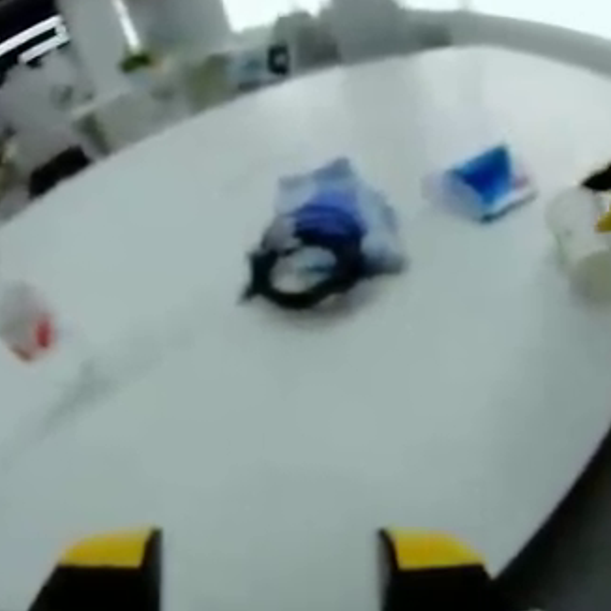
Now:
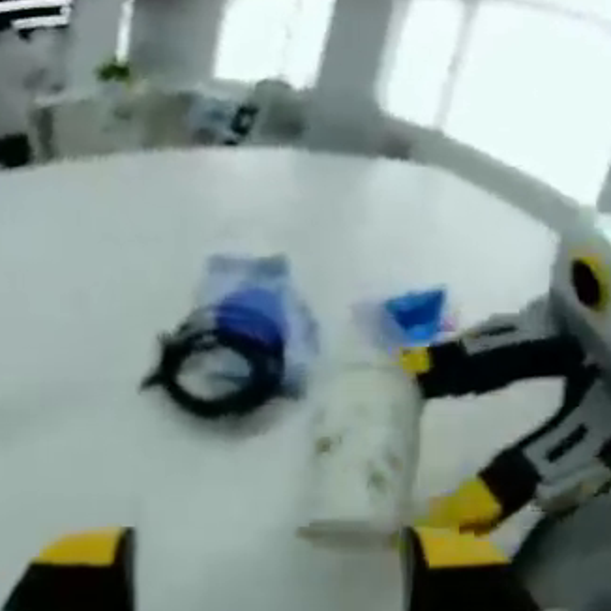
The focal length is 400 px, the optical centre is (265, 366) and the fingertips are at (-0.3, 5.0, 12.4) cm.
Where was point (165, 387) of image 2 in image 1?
[263, 294]
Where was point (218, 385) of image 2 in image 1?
[309, 278]
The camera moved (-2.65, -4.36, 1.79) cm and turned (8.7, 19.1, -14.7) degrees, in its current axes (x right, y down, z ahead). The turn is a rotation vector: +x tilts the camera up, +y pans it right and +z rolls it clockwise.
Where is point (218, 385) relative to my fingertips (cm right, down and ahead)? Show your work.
Same point in image 1: (309, 278)
Lens distortion: small
Corrected for the turn = (309, 278) rotated by (-8.7, -19.1, 14.7) degrees = (189, 336)
Parallax in y = 336 - 385 = -49 px
Pixels from centre = 336 - 366 = -30 px
Depth = (focal length * move down - pixels from centre * move ahead) / parallax = (400 * (-4.36) - (-30) * 1.79) / (-49) = (-1744 - (-53.7)) / (-49) = -1690.3 / (-49) = 34.5 cm
Right of the camera = (x - centre x) * depth / focal length = (218 - 265) * 34.5 / 400 = -4.1 cm
Down from the camera = (y - centre y) * depth / focal length = (385 - 366) * 34.5 / 400 = 1.6 cm
From the fingertips = (right, down, depth) - fingertips = (-4.1, 1.6, 34.5) - (-0.3, 5.0, 12.4) = (-3.8, -3.4, 22.1) cm
If I closed now, would that point be between the fingertips? no
